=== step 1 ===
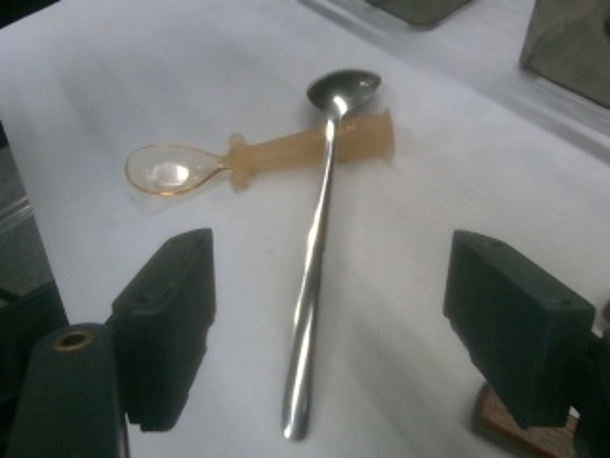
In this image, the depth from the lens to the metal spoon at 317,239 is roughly 17.6cm.
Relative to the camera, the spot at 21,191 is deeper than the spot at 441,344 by 104.3cm.
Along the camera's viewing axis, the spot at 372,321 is 15.4cm out.
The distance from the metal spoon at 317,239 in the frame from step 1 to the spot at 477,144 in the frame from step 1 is 8.6cm.
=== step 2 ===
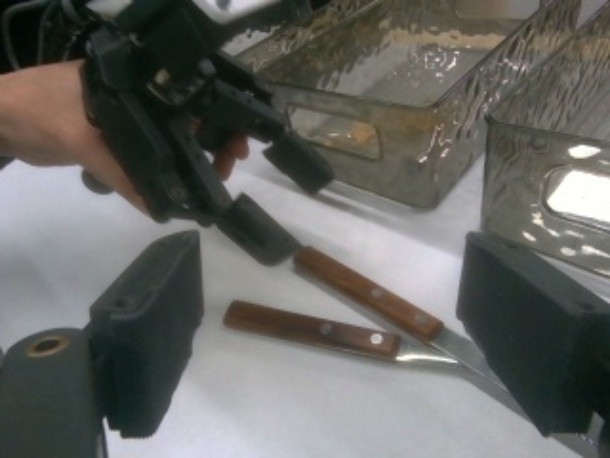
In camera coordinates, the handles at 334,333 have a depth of 21.3cm.
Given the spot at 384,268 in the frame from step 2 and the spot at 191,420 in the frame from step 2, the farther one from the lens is the spot at 384,268 in the frame from step 2.
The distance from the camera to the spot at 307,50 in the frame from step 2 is 35.1cm.
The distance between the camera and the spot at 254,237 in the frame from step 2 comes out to 19.9cm.
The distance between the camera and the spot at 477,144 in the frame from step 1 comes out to 19.1cm.
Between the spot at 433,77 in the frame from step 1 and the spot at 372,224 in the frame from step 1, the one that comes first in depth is the spot at 372,224 in the frame from step 1.
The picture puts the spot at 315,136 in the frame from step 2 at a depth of 32.3cm.
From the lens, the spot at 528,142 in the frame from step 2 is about 19.8cm away.
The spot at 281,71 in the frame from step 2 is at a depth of 33.6cm.
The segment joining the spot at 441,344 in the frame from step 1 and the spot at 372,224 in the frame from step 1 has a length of 5.6cm.
